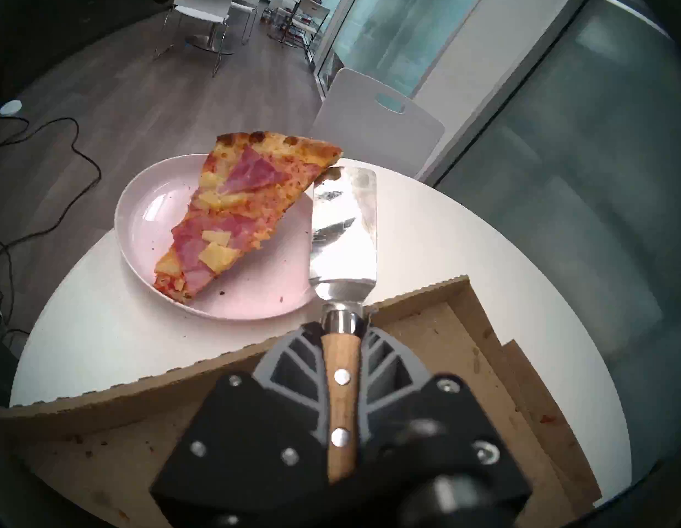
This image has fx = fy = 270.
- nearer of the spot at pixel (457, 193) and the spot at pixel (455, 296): The spot at pixel (455, 296)
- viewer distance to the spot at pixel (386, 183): 0.47 m
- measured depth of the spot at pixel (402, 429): 0.06 m
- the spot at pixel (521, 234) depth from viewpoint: 0.82 m
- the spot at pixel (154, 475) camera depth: 0.11 m
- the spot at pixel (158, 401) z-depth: 0.12 m
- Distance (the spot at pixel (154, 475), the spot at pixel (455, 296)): 0.32 m
